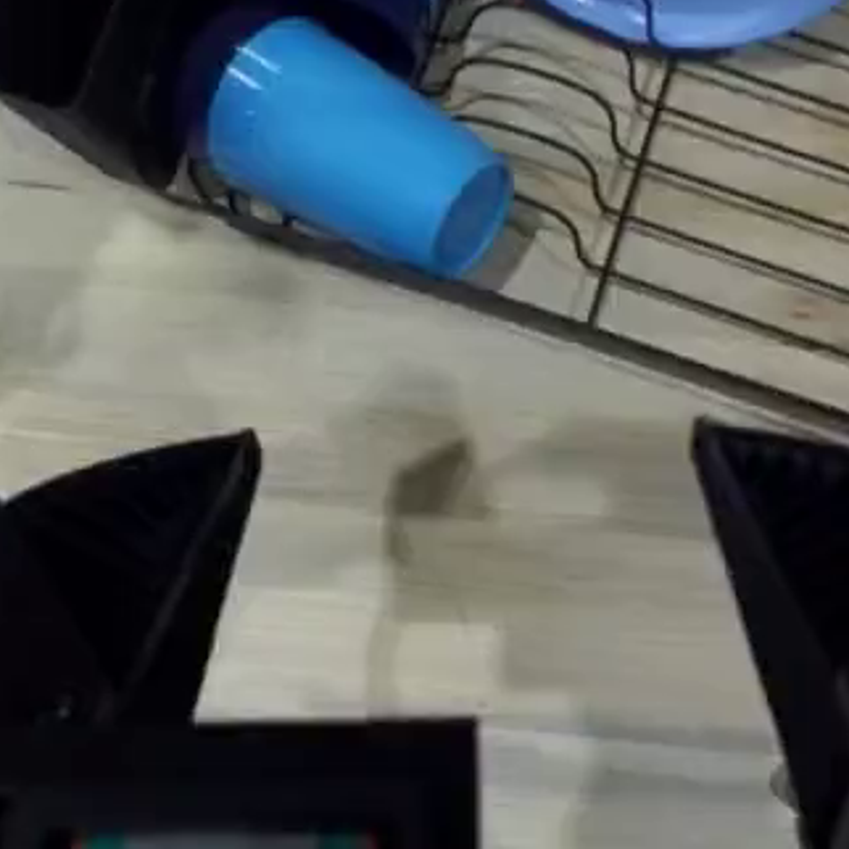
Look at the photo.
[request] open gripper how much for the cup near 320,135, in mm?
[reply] My estimate is 65 millimetres.
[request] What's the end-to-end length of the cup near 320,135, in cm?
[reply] close to 13.3 centimetres
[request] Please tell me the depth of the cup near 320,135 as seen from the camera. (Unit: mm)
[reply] Somewhere near 356 millimetres.
